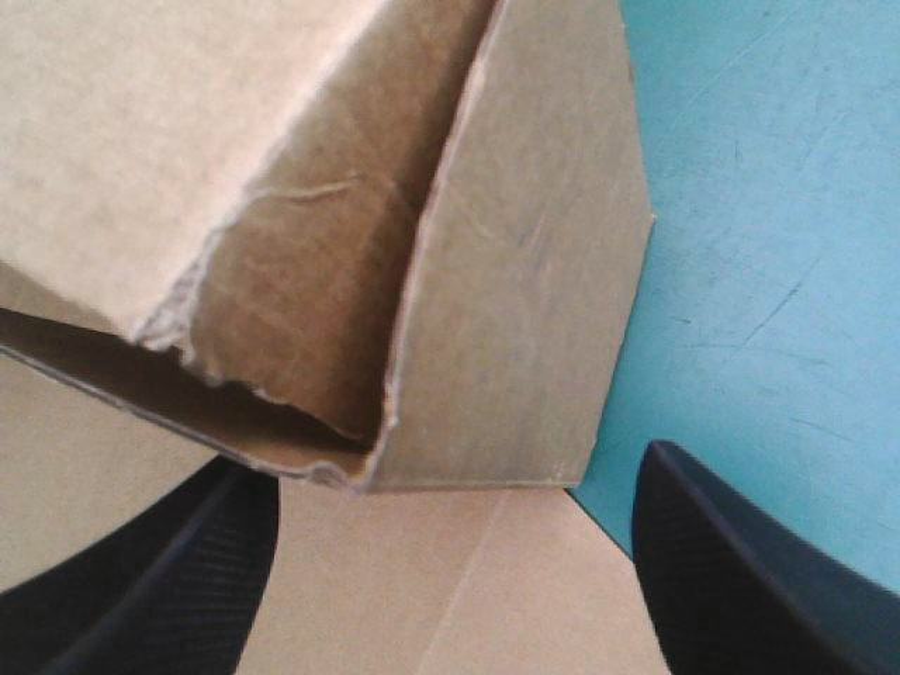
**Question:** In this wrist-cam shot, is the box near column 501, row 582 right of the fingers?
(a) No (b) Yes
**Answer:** (b)

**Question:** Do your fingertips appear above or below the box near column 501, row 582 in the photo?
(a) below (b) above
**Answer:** (b)

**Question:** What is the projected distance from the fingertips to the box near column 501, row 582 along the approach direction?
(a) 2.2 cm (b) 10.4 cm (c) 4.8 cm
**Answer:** (b)

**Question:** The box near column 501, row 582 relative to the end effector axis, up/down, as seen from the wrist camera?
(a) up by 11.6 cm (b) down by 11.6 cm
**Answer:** (b)

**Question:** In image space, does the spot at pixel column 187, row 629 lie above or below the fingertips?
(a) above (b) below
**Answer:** (b)

